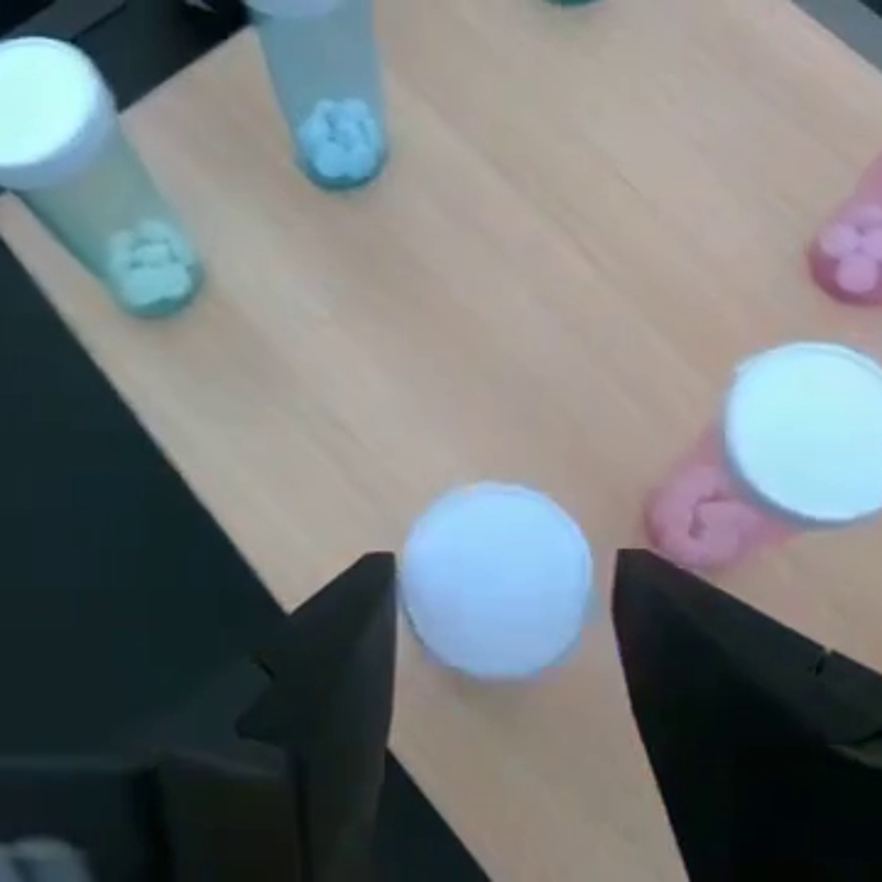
At what distance from the camera does the white cap at [498, 554] appear?
approx. 4 in

hmm, the pink bottle at [802, 464]... left of my hand or right?
right

